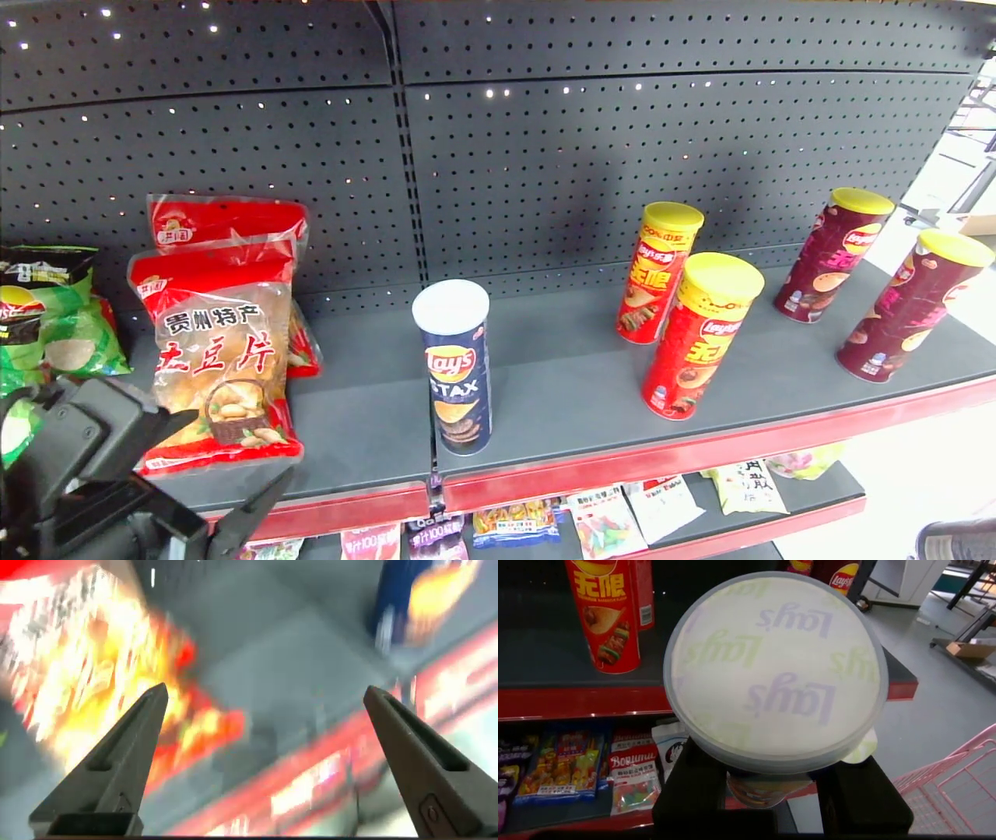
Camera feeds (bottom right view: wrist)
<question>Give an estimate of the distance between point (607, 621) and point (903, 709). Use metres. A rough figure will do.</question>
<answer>Best guess: 2.33 metres.</answer>
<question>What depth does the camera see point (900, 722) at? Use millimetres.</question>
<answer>It's roughly 2002 millimetres from the lens.</answer>
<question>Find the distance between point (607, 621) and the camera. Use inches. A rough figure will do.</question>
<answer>About 12 inches from the camera.</answer>
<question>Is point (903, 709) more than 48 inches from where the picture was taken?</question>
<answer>Yes</answer>
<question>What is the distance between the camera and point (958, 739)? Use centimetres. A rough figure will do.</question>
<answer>Looks like 199 centimetres.</answer>
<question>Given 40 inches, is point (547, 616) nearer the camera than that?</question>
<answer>Yes</answer>
